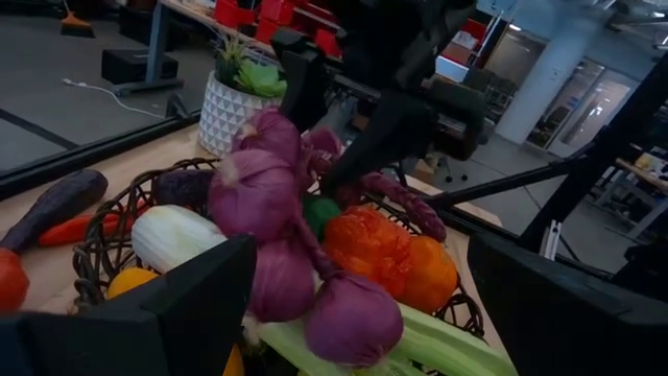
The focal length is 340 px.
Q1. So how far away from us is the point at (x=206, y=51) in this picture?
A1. Close to 426.8 centimeters.

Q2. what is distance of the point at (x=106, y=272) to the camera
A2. Roughly 23.4 centimeters from the viewpoint.

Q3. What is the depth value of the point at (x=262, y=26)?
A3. Roughly 204.7 centimeters.

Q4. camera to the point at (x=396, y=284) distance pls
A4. That's 26.1 centimeters.

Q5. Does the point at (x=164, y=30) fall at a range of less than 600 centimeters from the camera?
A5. Yes.

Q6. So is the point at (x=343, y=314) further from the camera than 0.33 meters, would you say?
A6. No.

